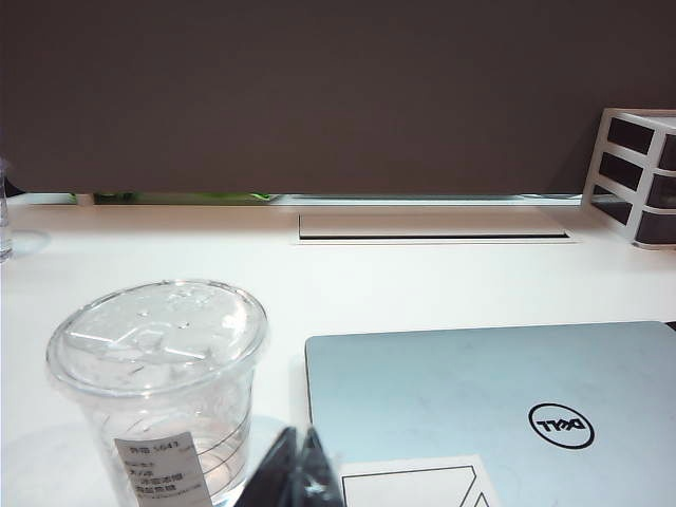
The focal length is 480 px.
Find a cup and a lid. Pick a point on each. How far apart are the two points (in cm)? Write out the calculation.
Cup: at (155, 358), depth ~ 20.1 cm
Lid: at (170, 335), depth ~ 21.3 cm
Difference in the image plane ~ 0.8 cm
Depth difference = 21.3 - 20.1 = 1.2 cm
Total distance = sqrt(difference in the image plane**2 + depth difference**2) = sqrt(0.8**2 + 1.2**2) = 1.4 cm
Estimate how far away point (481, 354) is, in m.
0.377
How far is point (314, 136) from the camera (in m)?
0.691
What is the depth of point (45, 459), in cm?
29.5
